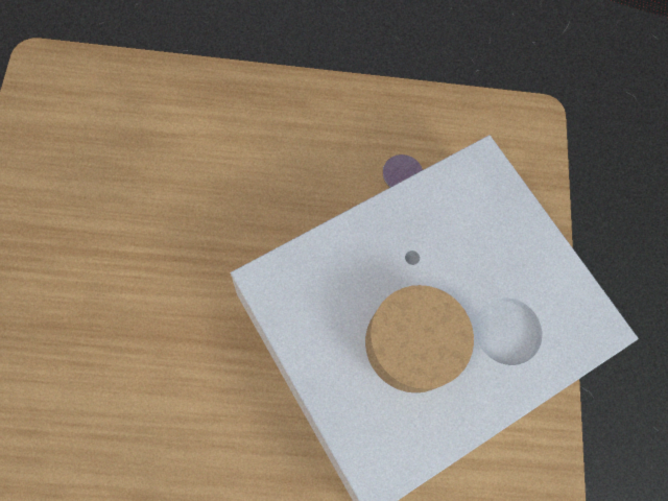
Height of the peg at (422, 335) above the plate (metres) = 0.021
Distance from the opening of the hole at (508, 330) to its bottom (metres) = 0.007
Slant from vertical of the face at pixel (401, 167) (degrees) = 90
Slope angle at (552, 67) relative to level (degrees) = 0
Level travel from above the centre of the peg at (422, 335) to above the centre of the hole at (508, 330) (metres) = 0.049
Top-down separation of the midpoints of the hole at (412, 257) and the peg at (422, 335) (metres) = 0.044
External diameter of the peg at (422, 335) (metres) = 0.048
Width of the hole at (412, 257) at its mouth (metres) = 0.008
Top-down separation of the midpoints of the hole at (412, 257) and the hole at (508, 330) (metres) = 0.060
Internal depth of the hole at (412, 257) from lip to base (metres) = 0.009
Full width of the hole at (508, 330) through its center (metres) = 0.034
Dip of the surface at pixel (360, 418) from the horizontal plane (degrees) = 0
